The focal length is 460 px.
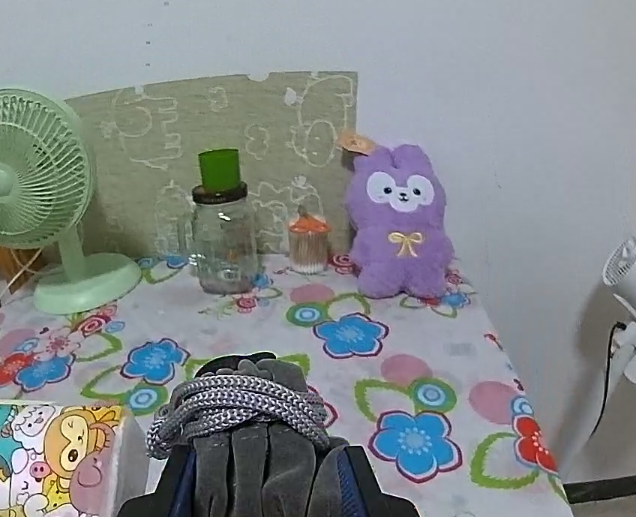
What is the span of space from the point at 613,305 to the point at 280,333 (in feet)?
2.200

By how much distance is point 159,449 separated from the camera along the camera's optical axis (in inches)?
4.37

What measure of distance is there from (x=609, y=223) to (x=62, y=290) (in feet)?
2.958

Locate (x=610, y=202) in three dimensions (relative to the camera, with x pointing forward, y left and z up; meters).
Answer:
(0.693, -0.512, 0.121)

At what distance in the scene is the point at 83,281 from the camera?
61.9 cm

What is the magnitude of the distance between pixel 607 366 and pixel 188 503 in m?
0.748

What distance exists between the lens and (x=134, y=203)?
2.337 ft

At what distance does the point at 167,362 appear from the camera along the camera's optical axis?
47.1cm

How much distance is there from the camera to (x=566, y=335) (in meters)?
0.796

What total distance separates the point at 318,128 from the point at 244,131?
0.358 ft

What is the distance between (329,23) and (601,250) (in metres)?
0.589

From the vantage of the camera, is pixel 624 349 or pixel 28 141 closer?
pixel 28 141

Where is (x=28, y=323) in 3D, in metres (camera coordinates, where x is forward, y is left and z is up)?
(0.552, 0.404, -0.077)

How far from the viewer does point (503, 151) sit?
26.49 inches

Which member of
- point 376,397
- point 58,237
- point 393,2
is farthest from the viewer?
point 393,2

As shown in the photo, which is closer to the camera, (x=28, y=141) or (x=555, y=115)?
(x=28, y=141)

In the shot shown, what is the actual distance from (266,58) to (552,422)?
902mm

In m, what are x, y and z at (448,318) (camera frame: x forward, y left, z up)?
(0.553, -0.161, -0.070)

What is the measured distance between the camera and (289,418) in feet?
0.358

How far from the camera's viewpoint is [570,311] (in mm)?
777

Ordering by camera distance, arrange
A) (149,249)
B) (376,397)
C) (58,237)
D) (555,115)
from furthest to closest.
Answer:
(149,249) → (555,115) → (58,237) → (376,397)

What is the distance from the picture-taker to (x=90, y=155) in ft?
1.615

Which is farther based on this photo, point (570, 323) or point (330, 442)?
point (570, 323)
